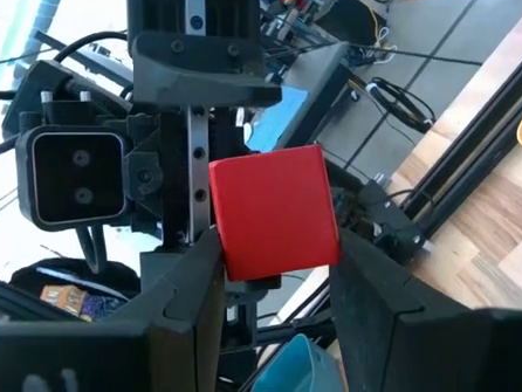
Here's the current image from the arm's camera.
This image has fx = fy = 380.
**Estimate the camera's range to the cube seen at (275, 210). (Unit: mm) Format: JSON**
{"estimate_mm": 96}

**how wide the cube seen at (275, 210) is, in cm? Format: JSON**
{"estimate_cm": 3.0}

